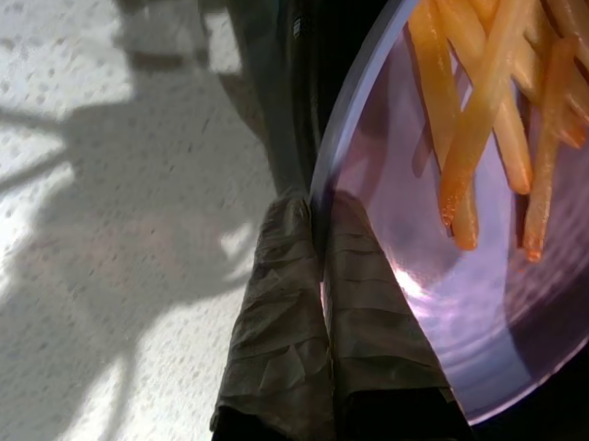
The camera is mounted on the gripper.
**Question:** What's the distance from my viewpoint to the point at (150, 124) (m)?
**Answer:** About 0.201 meters from the camera.

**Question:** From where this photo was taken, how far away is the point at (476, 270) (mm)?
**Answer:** 205 millimeters or so.

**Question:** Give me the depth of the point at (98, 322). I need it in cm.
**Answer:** Estimated at 22.2 centimeters.

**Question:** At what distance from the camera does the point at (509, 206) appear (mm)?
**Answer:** Estimated at 197 millimeters.

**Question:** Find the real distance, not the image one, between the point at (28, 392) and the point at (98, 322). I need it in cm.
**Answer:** About 4.6 centimeters.

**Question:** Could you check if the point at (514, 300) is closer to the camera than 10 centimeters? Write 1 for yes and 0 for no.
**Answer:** 0

